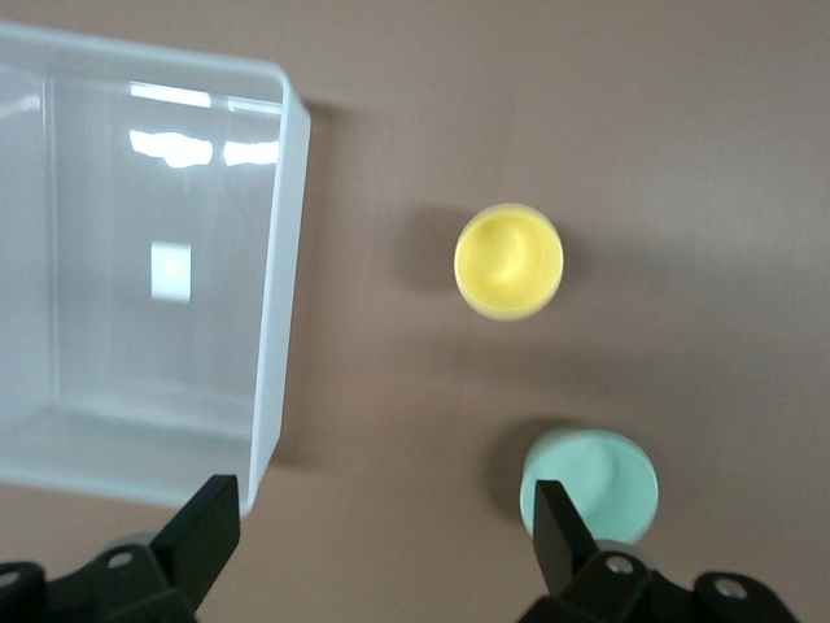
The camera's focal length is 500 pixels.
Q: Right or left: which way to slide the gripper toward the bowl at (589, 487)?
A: Should be right.
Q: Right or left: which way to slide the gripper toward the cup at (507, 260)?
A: Should be right.
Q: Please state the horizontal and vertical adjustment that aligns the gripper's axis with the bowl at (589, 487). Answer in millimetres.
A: The gripper should go 174 mm to the right and 129 mm down.
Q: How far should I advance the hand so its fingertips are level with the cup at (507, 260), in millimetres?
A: About 278 mm along the axis.
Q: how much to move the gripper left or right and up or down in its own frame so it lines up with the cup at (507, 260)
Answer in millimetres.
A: The alignment correction needed for the cup at (507, 260) in the tool frame is 86 mm to the right and 87 mm up.
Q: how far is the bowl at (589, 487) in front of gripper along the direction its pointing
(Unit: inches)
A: Close to 12.1 in.
